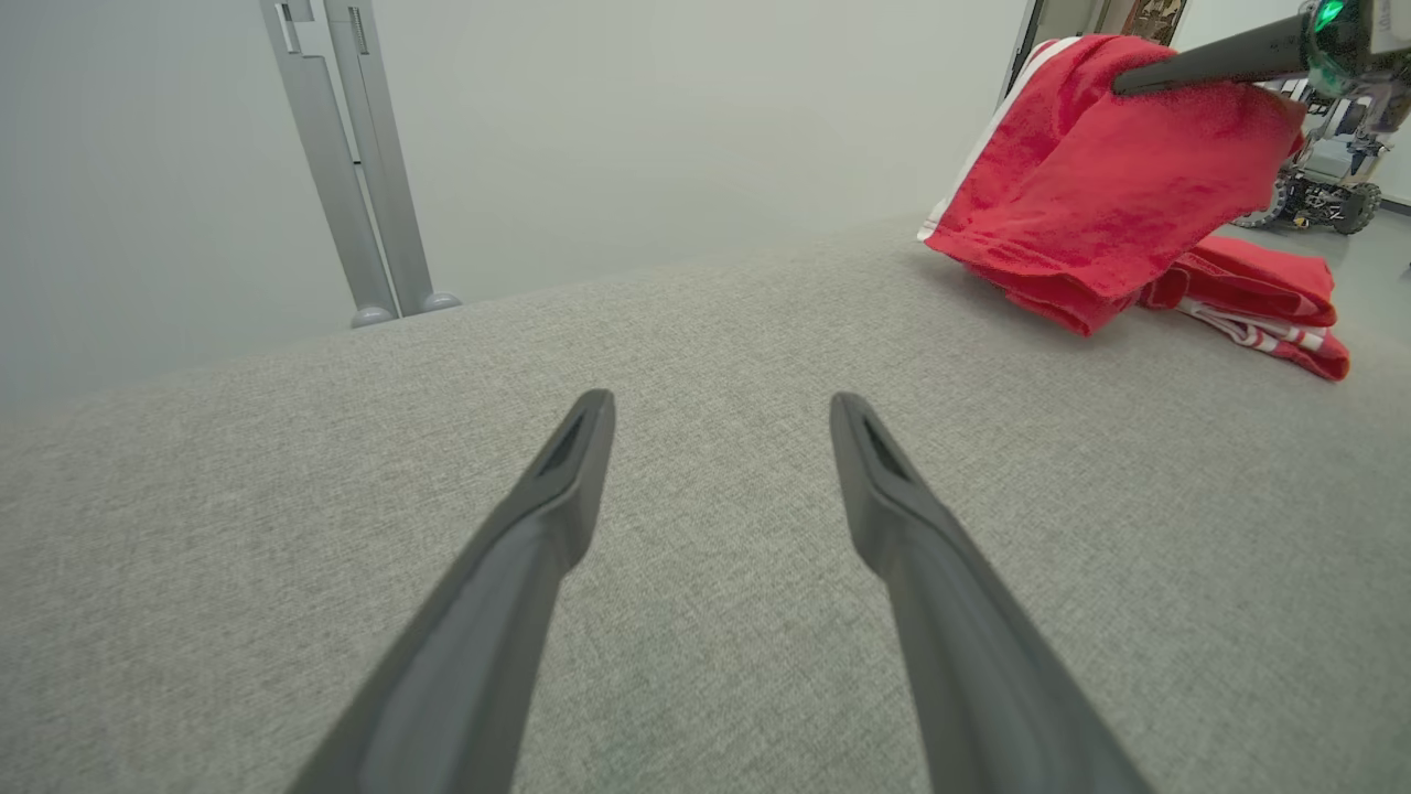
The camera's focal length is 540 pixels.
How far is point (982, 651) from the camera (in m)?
0.06
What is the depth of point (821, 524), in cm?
17.6
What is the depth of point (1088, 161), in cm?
28.4
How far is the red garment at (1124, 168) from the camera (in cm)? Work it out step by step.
Real span ≈ 13.0 cm
Edges: (1035, 311), (1173, 91)
Apparent span = √((1173 − 1035)² + (311 − 91)²) = 260 px
Distance = focal length × real span / apparent span = 540 × 13.0 / 260 = 27.0 cm
